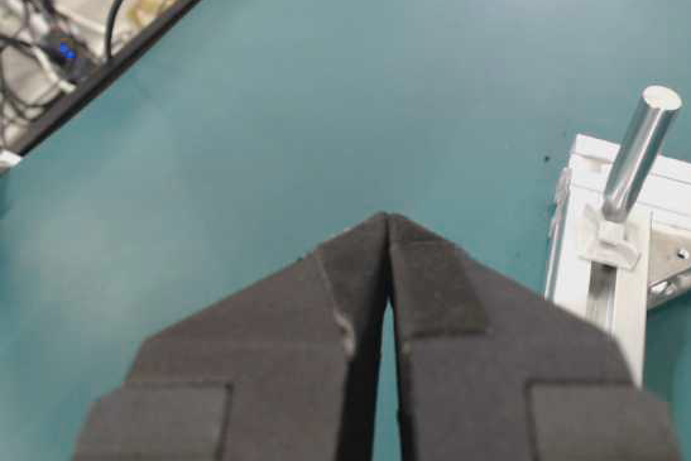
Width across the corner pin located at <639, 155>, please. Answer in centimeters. About 1.1 cm
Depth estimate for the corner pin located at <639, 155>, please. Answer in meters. About 0.256 m
